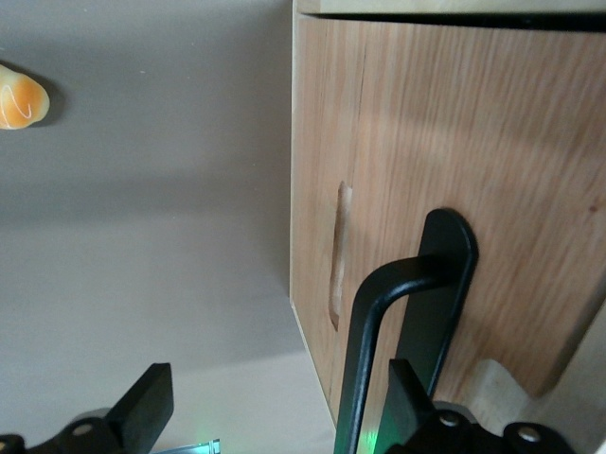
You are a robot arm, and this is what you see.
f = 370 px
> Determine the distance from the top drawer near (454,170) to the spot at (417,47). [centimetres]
5.4cm
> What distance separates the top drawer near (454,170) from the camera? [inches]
5.1in
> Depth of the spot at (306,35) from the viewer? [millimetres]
285mm
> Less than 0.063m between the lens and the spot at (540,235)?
no
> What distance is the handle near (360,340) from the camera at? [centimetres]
14.2cm
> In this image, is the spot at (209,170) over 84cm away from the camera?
no
